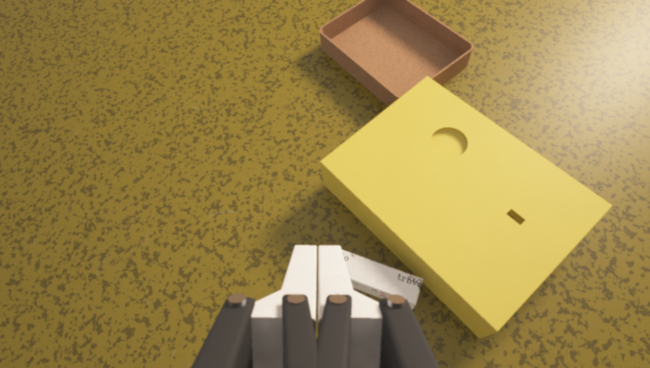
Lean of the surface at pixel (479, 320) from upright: 1 deg
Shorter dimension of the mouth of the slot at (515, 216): 6 mm
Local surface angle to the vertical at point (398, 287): 90 deg
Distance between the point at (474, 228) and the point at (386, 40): 249 mm
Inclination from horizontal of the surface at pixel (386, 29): 0 deg
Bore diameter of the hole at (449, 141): 30 mm
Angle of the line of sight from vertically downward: 28 deg
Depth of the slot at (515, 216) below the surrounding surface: 8 mm
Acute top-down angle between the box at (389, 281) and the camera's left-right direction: 22 deg
